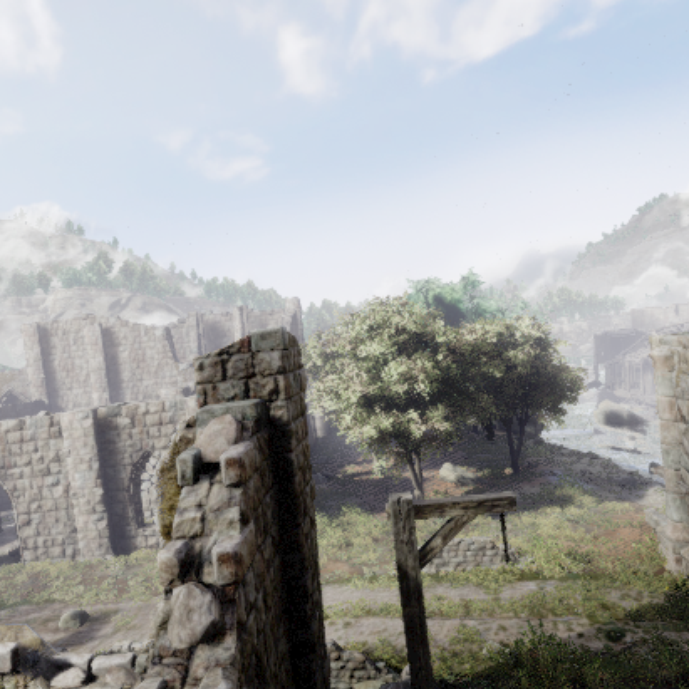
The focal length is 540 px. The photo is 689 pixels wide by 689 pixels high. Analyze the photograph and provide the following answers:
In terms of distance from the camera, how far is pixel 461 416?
2063cm

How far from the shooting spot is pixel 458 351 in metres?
19.7

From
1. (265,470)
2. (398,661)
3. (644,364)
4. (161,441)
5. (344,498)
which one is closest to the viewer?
(265,470)

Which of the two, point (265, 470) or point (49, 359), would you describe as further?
point (49, 359)

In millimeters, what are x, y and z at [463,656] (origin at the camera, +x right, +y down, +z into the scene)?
(2453, 6521, 10959)

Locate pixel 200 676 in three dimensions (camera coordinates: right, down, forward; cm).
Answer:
(-128, 295, 457)

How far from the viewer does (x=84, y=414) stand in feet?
66.2

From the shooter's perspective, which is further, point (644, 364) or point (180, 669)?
point (644, 364)

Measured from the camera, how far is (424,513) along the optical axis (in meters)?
6.53

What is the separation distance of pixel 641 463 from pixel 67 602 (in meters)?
32.7

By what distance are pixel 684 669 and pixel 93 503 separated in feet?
62.5

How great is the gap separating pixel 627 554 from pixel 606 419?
127 ft

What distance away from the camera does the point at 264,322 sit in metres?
49.8

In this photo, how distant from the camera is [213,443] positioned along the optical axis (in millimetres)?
6247

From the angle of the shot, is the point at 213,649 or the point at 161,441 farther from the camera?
the point at 161,441

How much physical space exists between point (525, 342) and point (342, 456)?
18.2 metres

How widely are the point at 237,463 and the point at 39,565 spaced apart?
63.4 feet

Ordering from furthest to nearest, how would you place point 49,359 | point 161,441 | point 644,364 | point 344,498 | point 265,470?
point 644,364
point 49,359
point 344,498
point 161,441
point 265,470

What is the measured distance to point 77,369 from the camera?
134 feet

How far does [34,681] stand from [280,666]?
4.67m

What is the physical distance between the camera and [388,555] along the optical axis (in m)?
17.4

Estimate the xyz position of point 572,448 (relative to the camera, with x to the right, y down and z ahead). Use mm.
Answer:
(16664, 7817, 39708)

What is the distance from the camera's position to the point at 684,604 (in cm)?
1155
